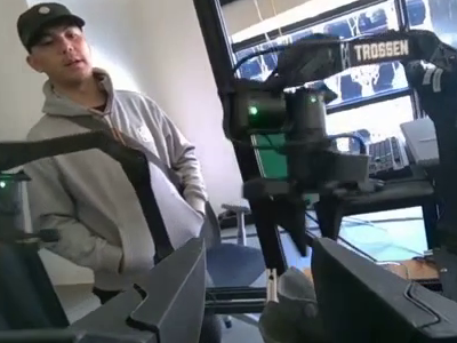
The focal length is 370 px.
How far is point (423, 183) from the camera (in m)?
1.16
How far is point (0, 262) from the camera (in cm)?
200.9
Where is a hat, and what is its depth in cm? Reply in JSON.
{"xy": [46, 14], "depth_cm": 85.7}
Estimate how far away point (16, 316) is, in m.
2.08
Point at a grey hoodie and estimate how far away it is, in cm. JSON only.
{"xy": [112, 222], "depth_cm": 97.0}
